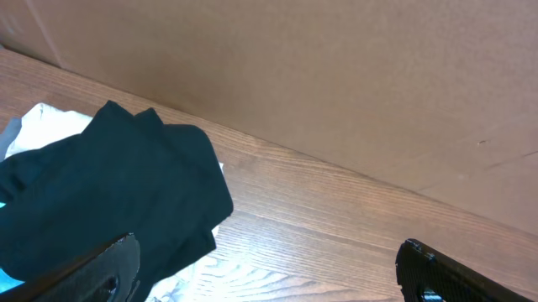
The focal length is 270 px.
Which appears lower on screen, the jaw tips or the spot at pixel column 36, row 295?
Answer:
the spot at pixel column 36, row 295
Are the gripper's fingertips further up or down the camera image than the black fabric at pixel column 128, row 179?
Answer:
down
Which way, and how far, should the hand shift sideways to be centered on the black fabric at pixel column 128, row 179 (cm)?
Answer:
left 14.9cm
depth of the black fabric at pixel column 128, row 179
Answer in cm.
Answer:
28.5cm
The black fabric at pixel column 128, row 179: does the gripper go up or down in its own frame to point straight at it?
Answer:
down
